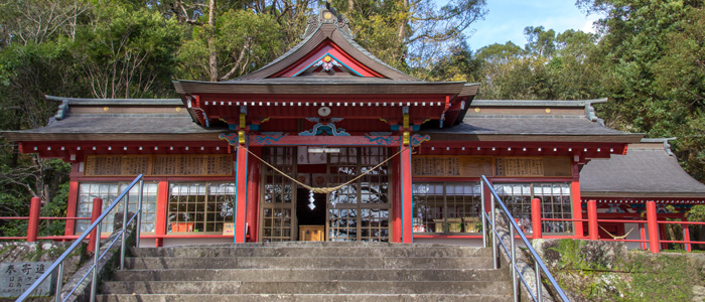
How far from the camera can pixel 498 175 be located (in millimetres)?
12336

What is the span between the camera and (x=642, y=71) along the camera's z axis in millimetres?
24172

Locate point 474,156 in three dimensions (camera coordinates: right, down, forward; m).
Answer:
(3.06, 0.14, 12.40)

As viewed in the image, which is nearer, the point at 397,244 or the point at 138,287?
the point at 138,287

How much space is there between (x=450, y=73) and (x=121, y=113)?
1703 cm

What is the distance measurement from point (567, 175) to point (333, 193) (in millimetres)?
5827

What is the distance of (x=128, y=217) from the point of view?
8.22 m

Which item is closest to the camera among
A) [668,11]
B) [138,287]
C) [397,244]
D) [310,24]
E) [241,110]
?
[138,287]

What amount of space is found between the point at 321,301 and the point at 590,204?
527 centimetres

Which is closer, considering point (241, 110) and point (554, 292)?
point (554, 292)

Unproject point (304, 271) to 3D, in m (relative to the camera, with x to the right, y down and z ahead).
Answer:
(-0.64, 1.60, 6.59)

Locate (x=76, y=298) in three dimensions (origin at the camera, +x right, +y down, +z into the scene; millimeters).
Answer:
(-3189, 1702, 5711)

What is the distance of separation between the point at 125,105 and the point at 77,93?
31.2 feet

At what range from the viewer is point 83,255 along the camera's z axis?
7160mm

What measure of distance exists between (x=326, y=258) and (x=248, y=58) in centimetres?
1770

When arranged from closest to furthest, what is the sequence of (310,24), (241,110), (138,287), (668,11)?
(138,287), (241,110), (310,24), (668,11)

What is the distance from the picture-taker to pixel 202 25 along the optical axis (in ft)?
78.1

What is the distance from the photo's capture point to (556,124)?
43.6ft

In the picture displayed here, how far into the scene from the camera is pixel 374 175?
40.2 feet

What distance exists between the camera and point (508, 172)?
12.4 metres

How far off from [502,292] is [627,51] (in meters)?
23.7

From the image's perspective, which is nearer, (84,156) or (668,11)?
(84,156)

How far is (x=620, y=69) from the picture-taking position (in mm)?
24438
